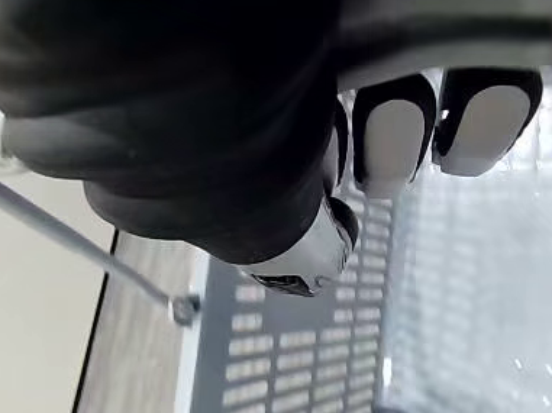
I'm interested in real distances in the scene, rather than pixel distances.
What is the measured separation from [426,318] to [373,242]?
0.219 ft

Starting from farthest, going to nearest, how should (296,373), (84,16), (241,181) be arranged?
(296,373) → (241,181) → (84,16)

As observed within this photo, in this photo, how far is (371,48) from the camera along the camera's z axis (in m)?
0.073

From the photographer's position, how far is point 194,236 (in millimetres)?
78

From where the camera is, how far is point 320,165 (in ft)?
0.253

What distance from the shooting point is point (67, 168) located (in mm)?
64

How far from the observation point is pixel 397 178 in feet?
0.367

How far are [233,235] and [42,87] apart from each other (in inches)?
1.46

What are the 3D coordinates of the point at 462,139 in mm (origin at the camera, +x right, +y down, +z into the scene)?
(44, -16, 101)

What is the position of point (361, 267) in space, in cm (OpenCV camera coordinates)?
(6.1, 4.4, 30.6)

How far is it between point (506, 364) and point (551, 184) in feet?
0.389

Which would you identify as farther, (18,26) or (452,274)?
(452,274)

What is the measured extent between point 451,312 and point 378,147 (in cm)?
23.2

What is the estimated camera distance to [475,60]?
0.074 metres

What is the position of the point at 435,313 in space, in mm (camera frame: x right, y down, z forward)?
(114, 77, 299)

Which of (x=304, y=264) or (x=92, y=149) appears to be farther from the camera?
(x=304, y=264)

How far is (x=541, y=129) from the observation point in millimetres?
274

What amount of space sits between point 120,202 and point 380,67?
0.160 ft

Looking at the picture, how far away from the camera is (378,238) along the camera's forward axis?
32.1 cm

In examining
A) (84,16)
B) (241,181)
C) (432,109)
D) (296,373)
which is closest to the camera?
(84,16)

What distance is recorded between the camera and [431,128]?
97mm

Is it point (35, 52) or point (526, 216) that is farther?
point (526, 216)
